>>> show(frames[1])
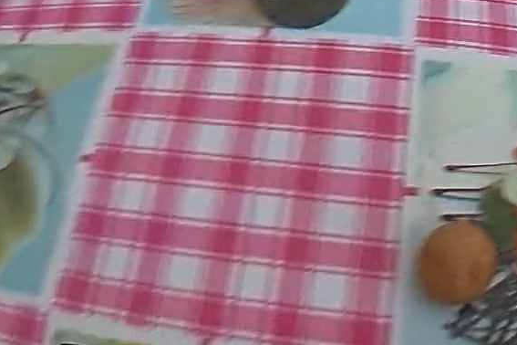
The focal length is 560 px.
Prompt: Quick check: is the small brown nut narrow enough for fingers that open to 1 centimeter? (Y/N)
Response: N

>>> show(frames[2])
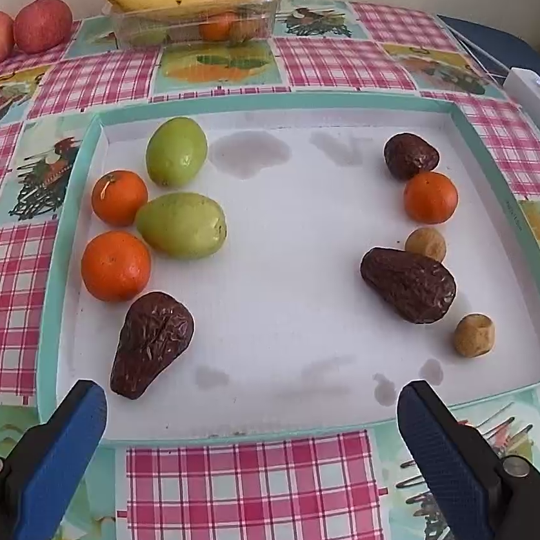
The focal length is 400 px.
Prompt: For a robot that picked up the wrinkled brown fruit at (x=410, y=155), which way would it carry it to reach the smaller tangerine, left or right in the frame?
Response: Left

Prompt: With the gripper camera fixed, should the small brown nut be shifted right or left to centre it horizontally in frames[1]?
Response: Left

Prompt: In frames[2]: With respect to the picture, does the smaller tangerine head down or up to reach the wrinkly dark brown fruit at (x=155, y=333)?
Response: Down

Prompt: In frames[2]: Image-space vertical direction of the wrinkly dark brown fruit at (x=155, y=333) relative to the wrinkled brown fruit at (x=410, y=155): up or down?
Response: Down

